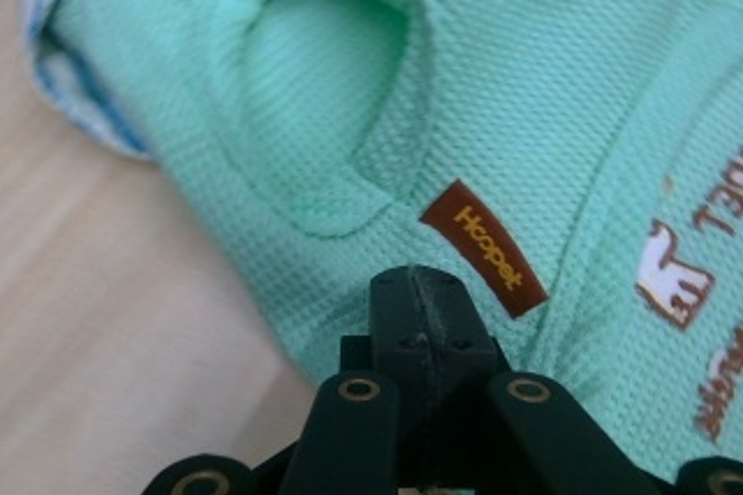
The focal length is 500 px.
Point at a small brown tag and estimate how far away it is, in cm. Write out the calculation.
Location: (459, 213)
Opposite edges: (438, 196), (537, 303)
Span in the image = √((537 − 438)² + (303 − 196)²) = 146 px
Real span ≈ 2.8 cm
Distance from the camera = focal length × real span / span in the image = 500 × 2.8 / 146 = 9.6 cm
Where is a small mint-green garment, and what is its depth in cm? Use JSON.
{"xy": [642, 123], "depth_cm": 10.6}
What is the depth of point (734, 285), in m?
0.097
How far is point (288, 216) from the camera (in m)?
0.099
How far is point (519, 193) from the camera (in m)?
0.099
